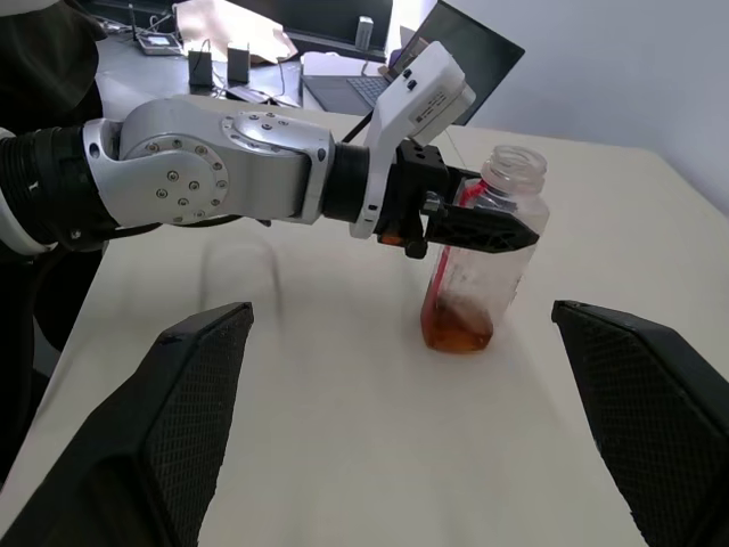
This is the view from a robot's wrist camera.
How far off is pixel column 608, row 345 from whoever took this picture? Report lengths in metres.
0.082 m.
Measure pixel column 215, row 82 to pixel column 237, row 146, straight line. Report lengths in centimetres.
136.6 cm.
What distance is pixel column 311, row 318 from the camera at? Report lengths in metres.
0.357 m.
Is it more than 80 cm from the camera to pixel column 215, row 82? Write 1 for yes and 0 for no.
1
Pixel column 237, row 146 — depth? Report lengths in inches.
9.4 in.
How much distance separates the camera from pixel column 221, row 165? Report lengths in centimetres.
23.8 cm.
